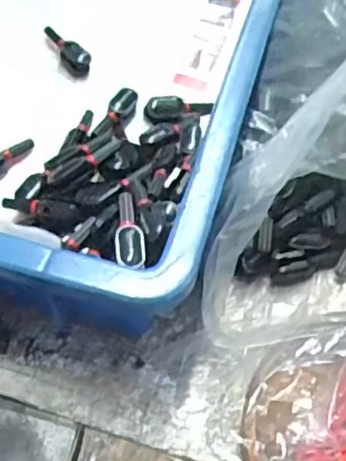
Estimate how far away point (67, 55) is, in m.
0.40
